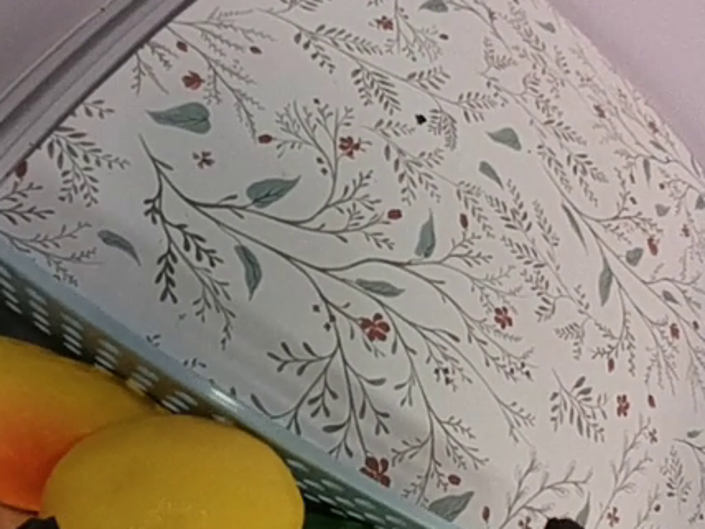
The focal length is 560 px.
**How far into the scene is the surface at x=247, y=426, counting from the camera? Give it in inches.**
Roughly 6.6 inches.

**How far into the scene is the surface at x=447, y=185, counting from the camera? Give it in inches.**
Roughly 13.7 inches.

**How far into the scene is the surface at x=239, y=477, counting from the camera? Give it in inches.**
Roughly 5.7 inches.

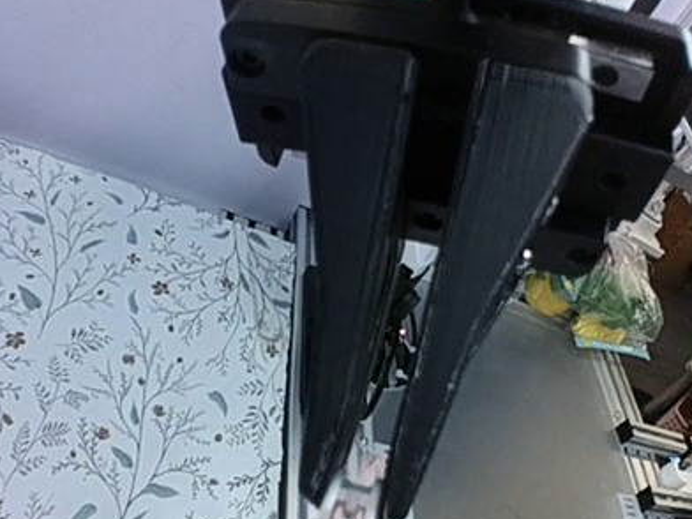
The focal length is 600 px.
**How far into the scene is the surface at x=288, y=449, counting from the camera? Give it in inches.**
Roughly 20.6 inches.

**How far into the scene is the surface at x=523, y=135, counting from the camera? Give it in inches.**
Roughly 3.8 inches.

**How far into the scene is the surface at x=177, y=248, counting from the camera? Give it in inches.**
Roughly 25.2 inches.

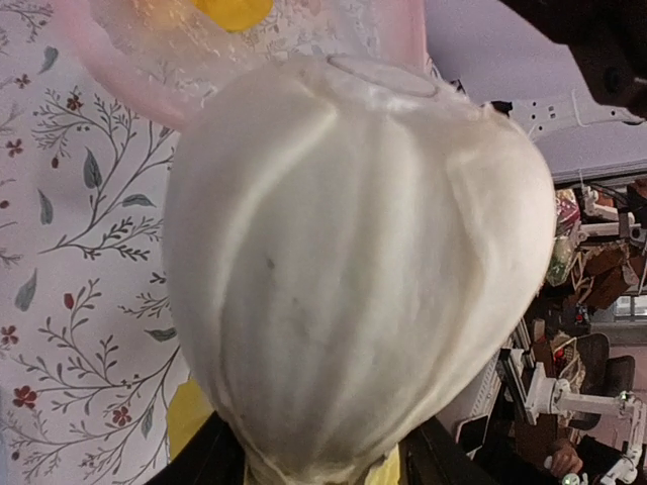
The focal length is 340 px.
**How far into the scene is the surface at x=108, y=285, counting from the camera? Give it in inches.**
Roughly 8.6 inches.

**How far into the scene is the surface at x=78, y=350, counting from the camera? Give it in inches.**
Roughly 7.8 inches.

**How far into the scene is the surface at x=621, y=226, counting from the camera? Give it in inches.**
Roughly 37.5 inches.

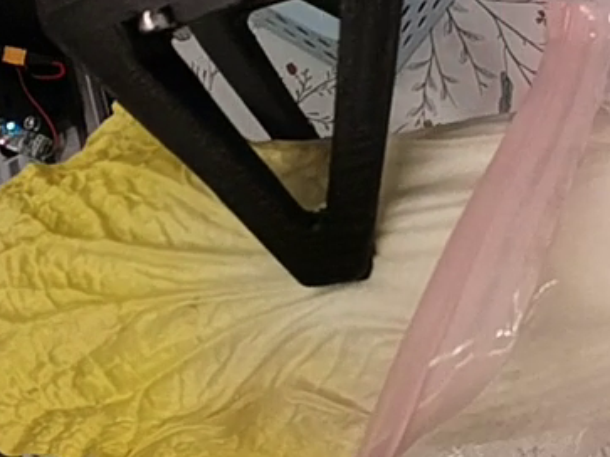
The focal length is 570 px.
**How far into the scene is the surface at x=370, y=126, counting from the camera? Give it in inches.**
Roughly 3.9 inches.

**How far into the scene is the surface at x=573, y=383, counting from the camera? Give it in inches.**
Roughly 4.5 inches.

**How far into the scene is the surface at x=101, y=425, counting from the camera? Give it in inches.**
Roughly 5.2 inches.

